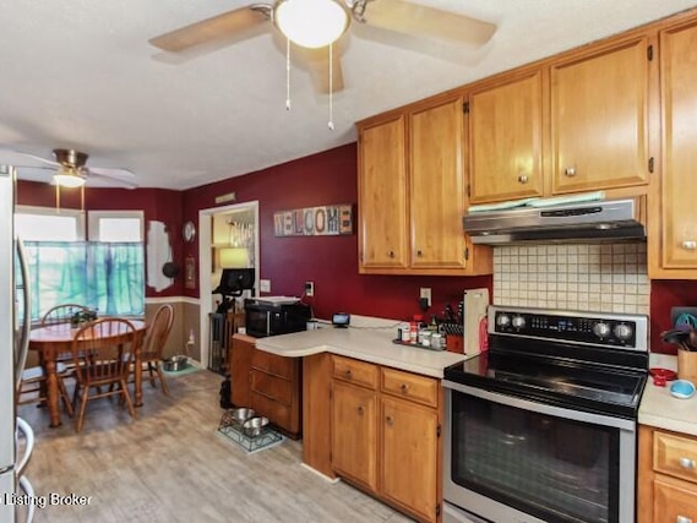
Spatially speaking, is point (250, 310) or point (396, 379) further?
point (250, 310)

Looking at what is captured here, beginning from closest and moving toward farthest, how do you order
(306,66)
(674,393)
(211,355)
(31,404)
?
1. (674,393)
2. (306,66)
3. (31,404)
4. (211,355)

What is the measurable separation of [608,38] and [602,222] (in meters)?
0.80

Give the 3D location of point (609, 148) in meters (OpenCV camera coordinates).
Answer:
(1.12, -0.49, 1.73)

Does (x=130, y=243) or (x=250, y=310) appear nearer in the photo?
(x=250, y=310)

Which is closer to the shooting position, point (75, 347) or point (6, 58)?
point (6, 58)

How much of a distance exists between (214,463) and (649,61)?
3255 millimetres

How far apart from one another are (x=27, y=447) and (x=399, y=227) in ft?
6.56

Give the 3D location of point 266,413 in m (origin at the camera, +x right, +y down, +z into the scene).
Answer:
(-0.67, 1.23, 3.25)

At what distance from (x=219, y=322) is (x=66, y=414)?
1.63 metres

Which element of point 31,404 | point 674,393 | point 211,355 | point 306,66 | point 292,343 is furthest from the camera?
point 211,355

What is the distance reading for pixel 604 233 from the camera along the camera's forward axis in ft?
5.87

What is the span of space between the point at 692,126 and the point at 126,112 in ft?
9.54

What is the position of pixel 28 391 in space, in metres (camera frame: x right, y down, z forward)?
(-2.97, 1.21, 3.70)

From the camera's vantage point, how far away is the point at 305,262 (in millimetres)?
3702

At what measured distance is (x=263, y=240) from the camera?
4.18m

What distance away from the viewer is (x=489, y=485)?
1.79 metres

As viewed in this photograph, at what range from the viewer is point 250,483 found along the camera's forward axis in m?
2.50

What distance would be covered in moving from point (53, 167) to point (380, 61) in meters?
3.26

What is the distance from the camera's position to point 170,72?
1993 mm

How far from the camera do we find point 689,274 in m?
1.57

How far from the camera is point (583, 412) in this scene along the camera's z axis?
1507 millimetres

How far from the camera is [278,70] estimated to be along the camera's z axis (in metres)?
1.99
